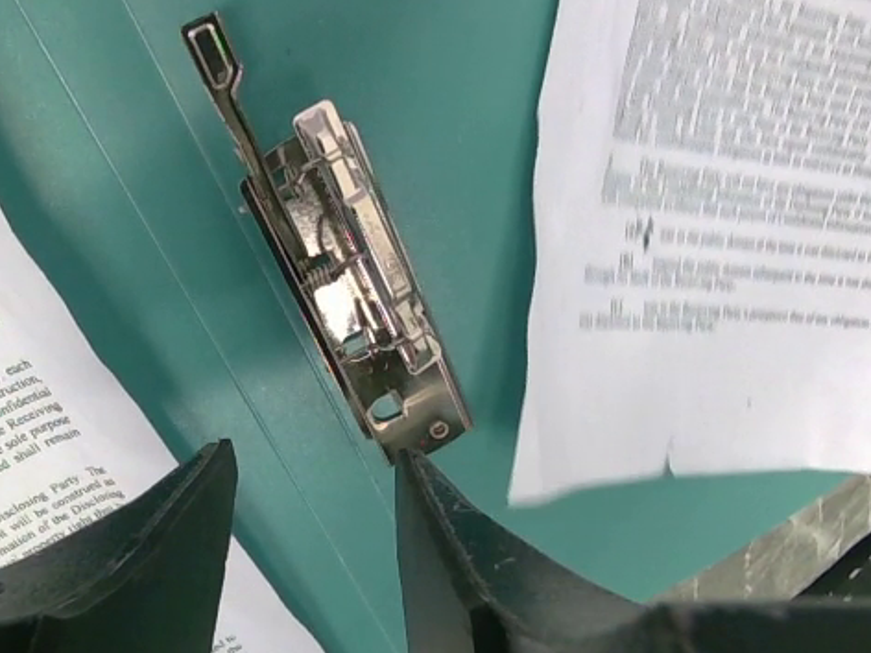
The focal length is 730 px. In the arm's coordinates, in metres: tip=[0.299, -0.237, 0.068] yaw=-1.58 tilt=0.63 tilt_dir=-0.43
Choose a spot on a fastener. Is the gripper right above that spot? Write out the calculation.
Fastener: pixel (353, 301)
Where the gripper would land: (264, 382)
Offset right in the picture ≈ 0.022 m
Offset up in the picture ≈ 0.024 m
Picture right, in the arm's axes = (cos(yaw), sin(yaw)) = (cos(-1.58), sin(-1.58)) = (-0.009, -1.000)
Picture up, in the arm's axes = (-sin(yaw), cos(yaw)) = (1.000, -0.009)
Move = offset right · picture right + offset up · picture up = 0.022 · (-0.009, -1.000) + 0.024 · (1.000, -0.009) = (0.024, -0.022) m
Target = tip + move = (0.299, -0.237) + (0.024, -0.022) = (0.323, -0.259) m
Distance to move = √(0.024² + (-0.022)²) = 0.033 m
Lined up (within 0.02 m)? 0.033 ≥ 0.02, so no
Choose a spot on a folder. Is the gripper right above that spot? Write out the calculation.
Folder: pixel (491, 39)
Where the gripper would land: (264, 382)
Offset right in the picture ≈ 0.059 m
Offset up in the picture ≈ 0.089 m
Picture right, in the arm's axes = (cos(yaw), sin(yaw)) = (cos(-1.58), sin(-1.58)) = (-0.009, -1.000)
Picture up, in the arm's axes = (-sin(yaw), cos(yaw)) = (1.000, -0.009)
Move = offset right · picture right + offset up · picture up = 0.059 · (-0.009, -1.000) + 0.089 · (1.000, -0.009) = (0.088, -0.060) m
Target = tip + move = (0.299, -0.237) + (0.088, -0.060) = (0.387, -0.297) m
Distance to move = √(0.088² + (-0.060)²) = 0.107 m
Lined up (within 0.02 m)? 0.107 ≥ 0.02, so no
